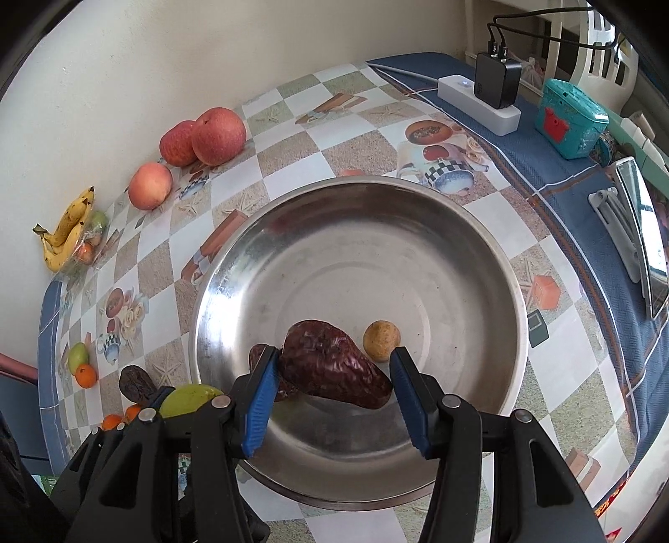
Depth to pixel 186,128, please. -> It's roughly 271 mm from the lens.
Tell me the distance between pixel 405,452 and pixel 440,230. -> Around 155 mm, point to point.
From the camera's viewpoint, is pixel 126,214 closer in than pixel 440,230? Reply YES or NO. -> NO
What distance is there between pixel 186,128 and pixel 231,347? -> They're about 316 mm apart.
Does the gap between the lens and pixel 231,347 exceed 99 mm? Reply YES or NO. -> YES
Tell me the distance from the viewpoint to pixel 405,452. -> Around 137 mm.
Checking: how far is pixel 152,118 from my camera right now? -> Somewhere near 290 mm.
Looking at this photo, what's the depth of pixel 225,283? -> 191 mm or so.
